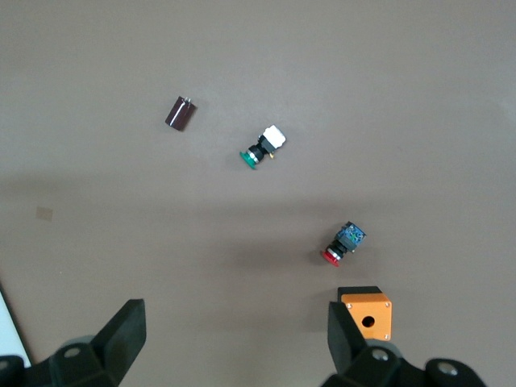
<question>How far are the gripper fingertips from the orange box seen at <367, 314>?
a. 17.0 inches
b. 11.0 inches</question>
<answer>a.</answer>
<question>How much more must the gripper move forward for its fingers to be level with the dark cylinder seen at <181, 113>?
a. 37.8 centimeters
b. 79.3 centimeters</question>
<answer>a.</answer>
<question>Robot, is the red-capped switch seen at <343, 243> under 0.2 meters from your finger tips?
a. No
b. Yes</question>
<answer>a.</answer>
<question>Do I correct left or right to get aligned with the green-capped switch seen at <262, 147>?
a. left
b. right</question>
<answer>b.</answer>
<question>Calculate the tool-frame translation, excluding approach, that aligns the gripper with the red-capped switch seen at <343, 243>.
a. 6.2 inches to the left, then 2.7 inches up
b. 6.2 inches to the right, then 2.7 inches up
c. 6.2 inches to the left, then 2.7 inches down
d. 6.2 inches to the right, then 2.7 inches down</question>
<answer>d.</answer>
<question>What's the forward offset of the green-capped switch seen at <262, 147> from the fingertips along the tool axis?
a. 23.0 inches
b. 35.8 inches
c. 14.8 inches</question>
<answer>c.</answer>
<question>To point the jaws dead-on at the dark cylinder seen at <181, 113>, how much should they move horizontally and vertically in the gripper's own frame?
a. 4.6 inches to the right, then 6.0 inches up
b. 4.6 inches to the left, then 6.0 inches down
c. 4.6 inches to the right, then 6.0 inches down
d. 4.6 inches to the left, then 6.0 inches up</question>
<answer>d.</answer>
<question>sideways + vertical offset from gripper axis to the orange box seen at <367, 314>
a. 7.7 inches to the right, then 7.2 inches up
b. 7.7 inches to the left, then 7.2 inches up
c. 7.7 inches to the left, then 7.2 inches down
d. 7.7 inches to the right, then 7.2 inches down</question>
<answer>d.</answer>
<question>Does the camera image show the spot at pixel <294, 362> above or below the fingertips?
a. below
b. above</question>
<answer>a.</answer>
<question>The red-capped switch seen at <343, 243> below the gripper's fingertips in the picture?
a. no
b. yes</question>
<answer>a.</answer>
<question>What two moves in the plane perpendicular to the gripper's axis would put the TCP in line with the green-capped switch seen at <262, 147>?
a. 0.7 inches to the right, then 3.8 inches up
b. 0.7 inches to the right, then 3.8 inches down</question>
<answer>a.</answer>
